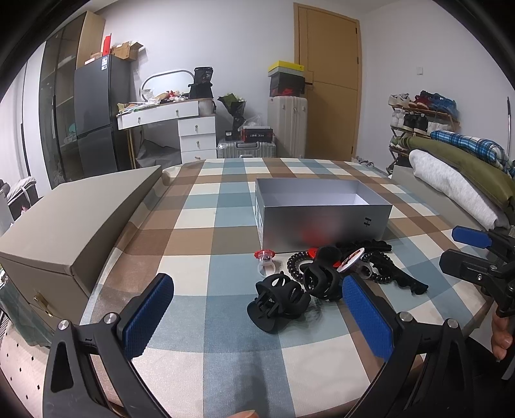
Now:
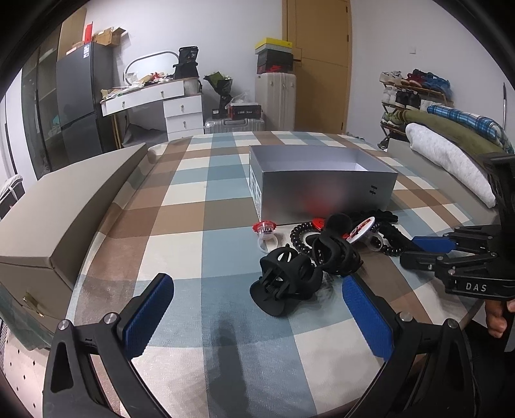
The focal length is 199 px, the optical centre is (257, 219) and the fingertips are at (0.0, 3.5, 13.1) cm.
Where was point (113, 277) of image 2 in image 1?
[128, 289]
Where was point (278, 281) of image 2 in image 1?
[270, 302]
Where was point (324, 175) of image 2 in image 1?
[321, 209]
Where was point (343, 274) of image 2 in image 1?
[331, 298]
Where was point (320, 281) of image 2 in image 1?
[307, 304]
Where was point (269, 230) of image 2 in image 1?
[268, 258]
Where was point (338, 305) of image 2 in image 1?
[324, 325]
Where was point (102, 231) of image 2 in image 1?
[119, 247]
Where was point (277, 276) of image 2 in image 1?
[270, 298]
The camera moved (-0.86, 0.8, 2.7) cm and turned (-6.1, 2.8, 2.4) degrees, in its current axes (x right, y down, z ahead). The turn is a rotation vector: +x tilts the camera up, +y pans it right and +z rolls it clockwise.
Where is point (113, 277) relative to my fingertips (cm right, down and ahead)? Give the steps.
Match in image 1: (128, 289)
Lens distortion: too large to triangulate
Depth ≈ 14.8 cm
Right of the camera ≈ -13.8 cm
Down from the camera ≈ 5.5 cm
Offset = (right, down, depth) - fingertips = (-13.8, 5.5, 14.8) - (0.0, 3.5, 13.1) = (-13.8, 2.0, 1.7) cm
Would the fingertips close on that exact spot? no
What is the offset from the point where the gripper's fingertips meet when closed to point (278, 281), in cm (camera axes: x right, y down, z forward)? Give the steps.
Match in image 1: (270, 302)
Lens distortion: small
Without the rotation = (270, 302) rotated by (6.1, -2.8, -2.4) degrees = (263, 278)
Shift in x = 263 - 278 = -15 px
Pixels from centre = 263 - 257 = 6 px
Depth = (focal length * move right - pixels from centre * move ahead) / shift = (199 * (-0.86) - 6 * 2.7) / (-15) = (-171.14 - 16.2) / (-15) = -187.34 / (-15) = 12.5 cm
Right of the camera = (x - centre x) * depth / focal length = (278 - 257) * 12.5 / 199 = 1.3 cm
Down from the camera = (y - centre y) * depth / focal length = (281 - 219) * 12.5 / 199 = 3.9 cm
Offset = (right, down, depth) - fingertips = (1.3, 3.9, 12.5) - (0.0, 3.5, 13.1) = (1.3, 0.4, -0.6) cm
Would the fingertips close on that exact spot? yes
